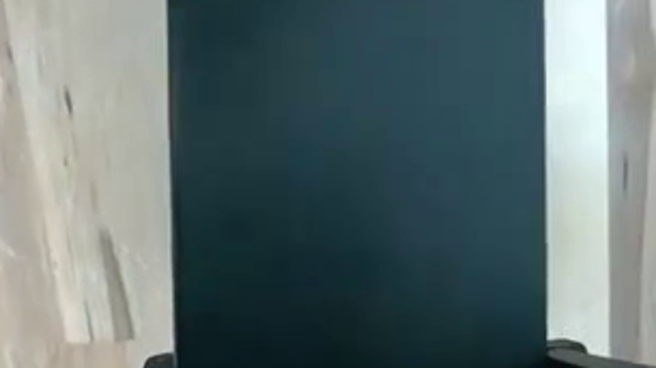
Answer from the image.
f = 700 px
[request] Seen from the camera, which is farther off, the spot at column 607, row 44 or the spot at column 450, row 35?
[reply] The spot at column 607, row 44 is farther.
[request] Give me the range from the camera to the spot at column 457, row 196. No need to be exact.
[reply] 9 cm or so.
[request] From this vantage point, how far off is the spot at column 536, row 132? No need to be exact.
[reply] 9 cm from the camera.
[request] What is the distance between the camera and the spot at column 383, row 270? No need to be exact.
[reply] About 9 cm.
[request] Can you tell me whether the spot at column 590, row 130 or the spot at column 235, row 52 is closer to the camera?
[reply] The nearer one is the spot at column 235, row 52.
